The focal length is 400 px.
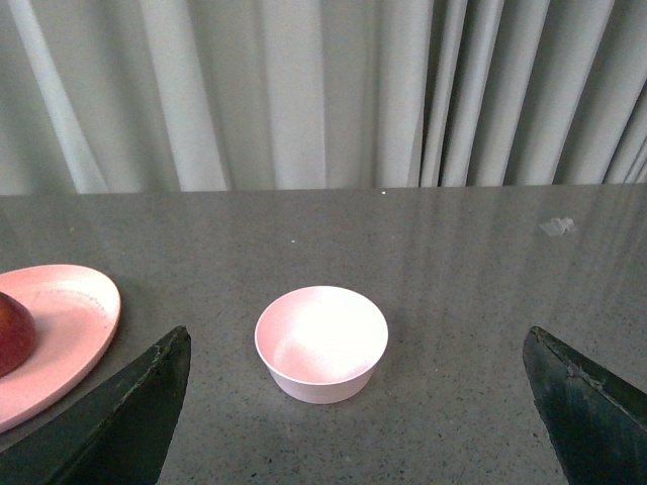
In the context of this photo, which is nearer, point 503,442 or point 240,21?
point 503,442

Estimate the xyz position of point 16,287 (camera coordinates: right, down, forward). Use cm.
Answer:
(-36.2, 4.7, 47.0)

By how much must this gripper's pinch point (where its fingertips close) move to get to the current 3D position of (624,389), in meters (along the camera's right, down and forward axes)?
(0.049, 0.004, -0.025)

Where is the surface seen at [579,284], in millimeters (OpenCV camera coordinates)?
(313, 45, 488)

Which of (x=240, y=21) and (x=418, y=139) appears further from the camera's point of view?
(x=418, y=139)

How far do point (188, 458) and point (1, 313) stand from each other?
0.732ft

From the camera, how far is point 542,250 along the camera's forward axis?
1.811 feet

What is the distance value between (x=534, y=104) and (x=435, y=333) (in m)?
0.450

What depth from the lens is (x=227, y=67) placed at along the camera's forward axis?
2.060ft

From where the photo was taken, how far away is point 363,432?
32.8 centimetres

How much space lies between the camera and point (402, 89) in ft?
2.004

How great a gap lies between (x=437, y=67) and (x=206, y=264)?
1.453ft

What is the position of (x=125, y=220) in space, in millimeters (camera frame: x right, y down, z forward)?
(-308, -42, 624)

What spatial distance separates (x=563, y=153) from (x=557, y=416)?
2.450 ft

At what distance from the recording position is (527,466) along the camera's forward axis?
0.999 ft

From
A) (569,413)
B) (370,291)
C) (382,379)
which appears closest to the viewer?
(569,413)

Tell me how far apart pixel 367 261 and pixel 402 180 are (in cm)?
23.2

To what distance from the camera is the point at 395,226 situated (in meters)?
0.607

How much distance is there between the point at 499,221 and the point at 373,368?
0.388m

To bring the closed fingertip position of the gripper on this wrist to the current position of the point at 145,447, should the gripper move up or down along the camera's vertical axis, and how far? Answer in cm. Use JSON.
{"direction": "down", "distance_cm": 1.7}

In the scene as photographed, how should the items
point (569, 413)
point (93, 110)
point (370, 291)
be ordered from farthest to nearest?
point (93, 110)
point (370, 291)
point (569, 413)

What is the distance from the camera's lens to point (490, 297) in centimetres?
46.8

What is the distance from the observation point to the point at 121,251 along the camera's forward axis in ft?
1.816

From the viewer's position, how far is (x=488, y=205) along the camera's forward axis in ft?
2.194

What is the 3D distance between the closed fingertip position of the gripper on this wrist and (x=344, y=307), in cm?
32.0

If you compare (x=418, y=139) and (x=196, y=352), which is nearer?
(x=196, y=352)

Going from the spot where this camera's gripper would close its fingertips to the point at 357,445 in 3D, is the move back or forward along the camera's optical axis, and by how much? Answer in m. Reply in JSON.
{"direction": "forward", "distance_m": 0.219}
